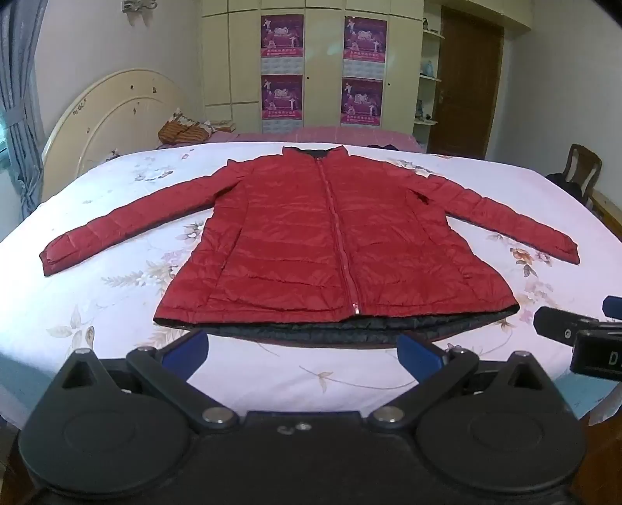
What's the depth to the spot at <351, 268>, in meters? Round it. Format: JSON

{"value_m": 0.41}

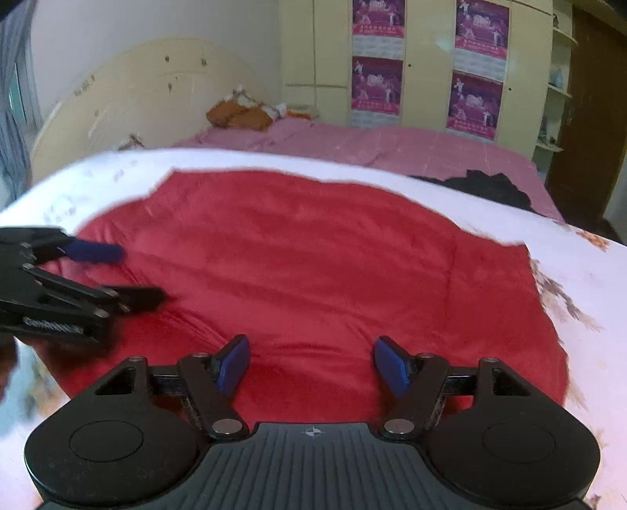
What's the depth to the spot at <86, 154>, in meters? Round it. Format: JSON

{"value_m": 0.90}

